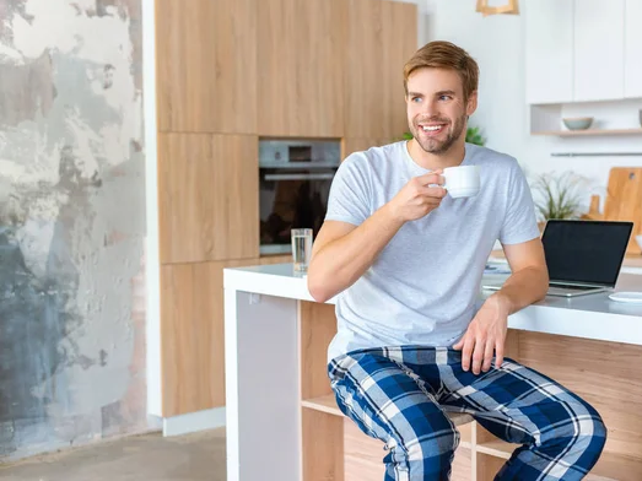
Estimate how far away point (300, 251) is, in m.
2.945
